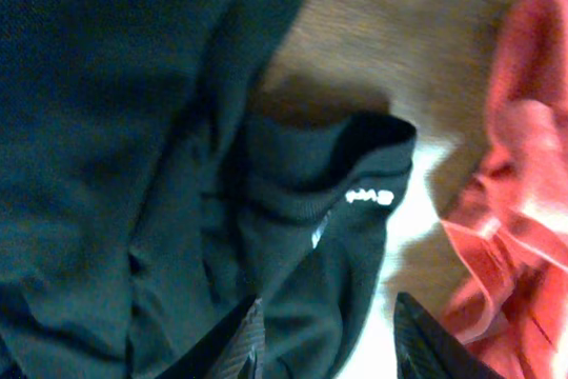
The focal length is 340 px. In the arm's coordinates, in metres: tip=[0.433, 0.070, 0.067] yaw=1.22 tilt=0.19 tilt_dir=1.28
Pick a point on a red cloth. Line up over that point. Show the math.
Red cloth: pixel (555, 225)
Spot straight below the gripper: (307, 224)
Offset right in the picture: about 0.100 m
Offset up in the picture: about -0.001 m
Picture right, in the arm's axes = (cos(yaw), sin(yaw)) = (cos(1.22), sin(1.22)) = (0.344, 0.939)
Picture up, in the arm's axes = (-sin(yaw), cos(yaw)) = (-0.939, 0.344)
Move = offset right * picture right + offset up * picture up = 0.100 * (0.344, 0.939) + (-0.001) * (-0.939, 0.344) = (0.035, 0.094) m
New position = tip + move = (0.433, 0.070) + (0.035, 0.094) = (0.468, 0.164) m
Distance to move = sqrt(0.035^2 + 0.094^2) = 0.100 m
Lined up to begin with (within 0.02 m)? 0.100 >= 0.02, so no
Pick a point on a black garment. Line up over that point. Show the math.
Black garment: pixel (169, 200)
Spot straight below the gripper: (307, 224)
Offset right in the picture: about -0.052 m
Offset up in the picture: about 0.011 m
Picture right, in the arm's axes = (cos(yaw), sin(yaw)) = (cos(1.22), sin(1.22)) = (0.344, 0.939)
Picture up, in the arm's axes = (-sin(yaw), cos(yaw)) = (-0.939, 0.344)
Move = offset right * picture right + offset up * picture up = -0.052 * (0.344, 0.939) + 0.011 * (-0.939, 0.344) = (-0.028, -0.045) m
New position = tip + move = (0.433, 0.070) + (-0.028, -0.045) = (0.405, 0.025) m
Distance to move = sqrt((-0.028)^2 + (-0.045)^2) = 0.053 m
Lined up to begin with (within 0.02 m)? 0.053 >= 0.02, so no
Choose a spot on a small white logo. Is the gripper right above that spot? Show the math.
Small white logo: pixel (383, 196)
Spot straight below the gripper: (307, 224)
Offset right in the picture: about 0.038 m
Offset up in the picture: about 0.000 m
Picture right, in the arm's axes = (cos(yaw), sin(yaw)) = (cos(1.22), sin(1.22)) = (0.344, 0.939)
Picture up, in the arm's axes = (-sin(yaw), cos(yaw)) = (-0.939, 0.344)
Move = offset right * picture right + offset up * picture up = 0.038 * (0.344, 0.939) + 0.000 * (-0.939, 0.344) = (0.013, 0.036) m
New position = tip + move = (0.433, 0.070) + (0.013, 0.036) = (0.446, 0.106) m
Distance to move = sqrt(0.013^2 + 0.036^2) = 0.038 m
Lined up (within 0.02 m)? 0.038 >= 0.02, so no
